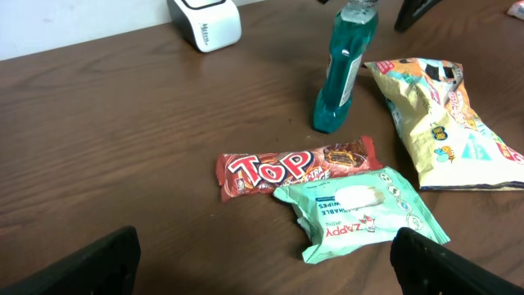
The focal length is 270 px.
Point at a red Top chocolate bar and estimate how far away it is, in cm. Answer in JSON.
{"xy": [250, 173], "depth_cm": 25.6}
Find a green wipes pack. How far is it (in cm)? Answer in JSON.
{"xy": [354, 209], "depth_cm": 21.7}
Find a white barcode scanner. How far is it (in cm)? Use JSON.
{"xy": [206, 19], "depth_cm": 41.2}
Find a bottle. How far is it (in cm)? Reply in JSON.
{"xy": [357, 16], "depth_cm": 23.2}
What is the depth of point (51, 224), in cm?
23.9
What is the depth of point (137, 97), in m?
0.363
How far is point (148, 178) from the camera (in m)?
0.276
